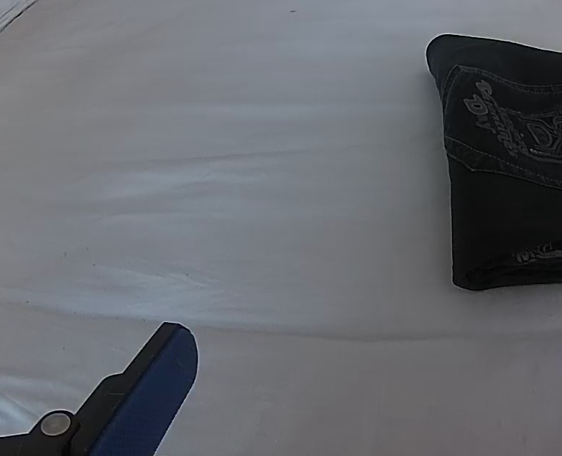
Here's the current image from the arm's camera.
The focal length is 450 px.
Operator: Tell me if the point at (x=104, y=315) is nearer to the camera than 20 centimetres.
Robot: No
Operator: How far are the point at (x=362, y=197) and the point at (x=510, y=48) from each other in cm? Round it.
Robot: Estimated: 24 centimetres.
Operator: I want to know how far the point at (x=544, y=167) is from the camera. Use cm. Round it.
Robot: It's about 28 centimetres away.
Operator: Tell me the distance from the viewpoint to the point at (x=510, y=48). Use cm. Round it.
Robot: It's 39 centimetres away.
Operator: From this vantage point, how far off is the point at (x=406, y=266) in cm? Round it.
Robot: Roughly 28 centimetres from the viewpoint.
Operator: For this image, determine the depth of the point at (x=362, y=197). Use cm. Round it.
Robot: 33 centimetres or so.
